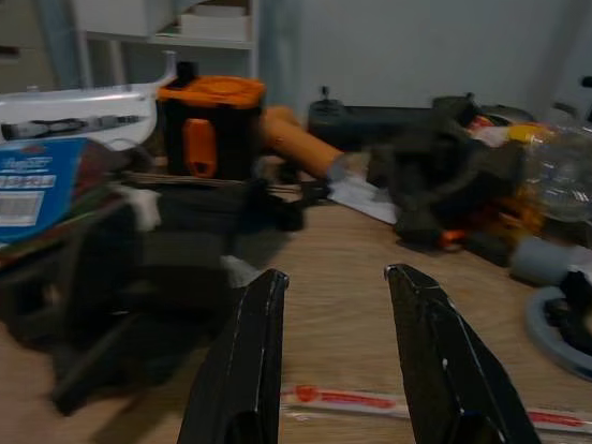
<question>Give me the depth of point (41,295).</question>
<answer>approx. 0.245 metres</answer>
<question>From this vantage point, how far off is point (29,260)?</question>
<answer>approx. 0.266 metres</answer>
<question>Depth reading at point (316,114)?</question>
<answer>approx. 0.464 metres</answer>
<question>How far away does point (57,133) sit from the point where this was shot?</question>
<answer>approx. 0.427 metres</answer>
<question>How far back from the lens is point (30,428)?</question>
<answer>approx. 0.209 metres</answer>
<question>Estimate how far from the lens point (271,423) is.</question>
<answer>approx. 0.074 metres</answer>
<question>What depth would a depth sensor at the camera report for point (484,129)?</question>
<answer>approx. 0.388 metres</answer>
<question>Could you work out the distance between point (271,423) and point (484,129)?</question>
<answer>approx. 0.378 metres</answer>
